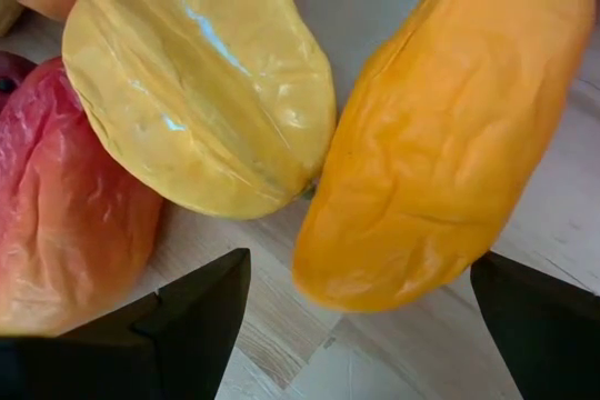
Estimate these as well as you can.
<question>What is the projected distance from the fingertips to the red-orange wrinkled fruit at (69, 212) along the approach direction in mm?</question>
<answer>Looks like 19 mm.</answer>
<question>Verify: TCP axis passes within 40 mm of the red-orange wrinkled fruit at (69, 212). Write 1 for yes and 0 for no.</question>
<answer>0</answer>
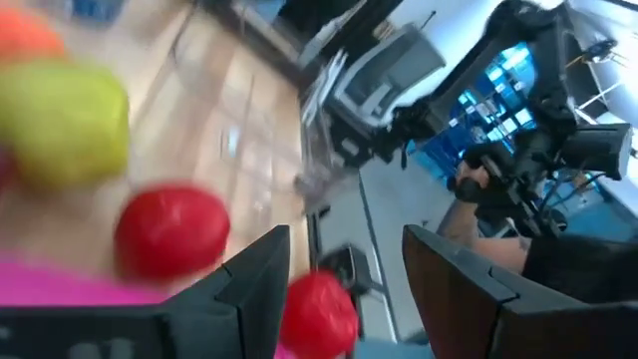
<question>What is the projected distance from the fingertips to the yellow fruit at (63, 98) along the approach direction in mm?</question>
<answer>Looks like 68 mm.</answer>
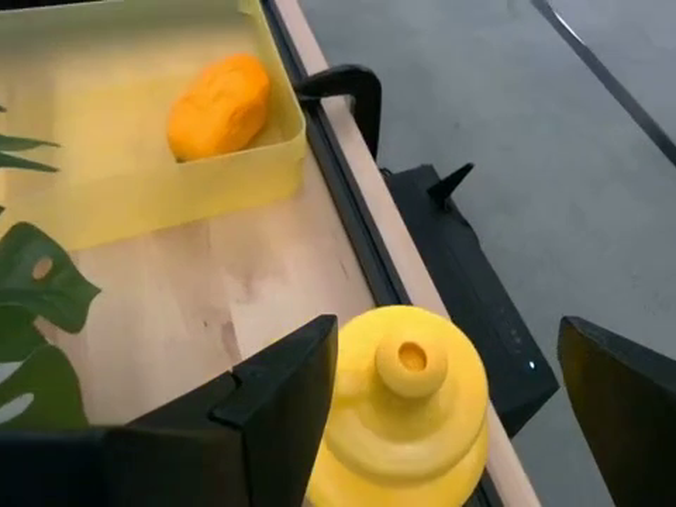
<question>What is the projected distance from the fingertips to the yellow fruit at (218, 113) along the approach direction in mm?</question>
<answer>Looks like 260 mm.</answer>
